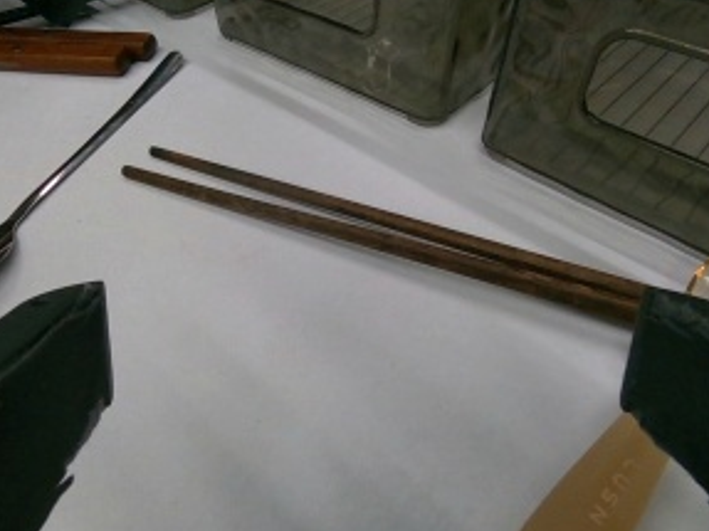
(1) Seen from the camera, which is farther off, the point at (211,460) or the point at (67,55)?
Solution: Of the point at (211,460) and the point at (67,55), the one farther from the camera is the point at (67,55).
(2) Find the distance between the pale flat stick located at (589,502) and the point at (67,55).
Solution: The distance separating the pale flat stick located at (589,502) and the point at (67,55) is roughly 0.293 m.
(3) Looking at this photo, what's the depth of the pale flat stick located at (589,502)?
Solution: From the viewpoint of this photo, the pale flat stick located at (589,502) is 0.129 m away.
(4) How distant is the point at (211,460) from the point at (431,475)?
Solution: The distance of the point at (431,475) from the point at (211,460) is about 0.057 m.
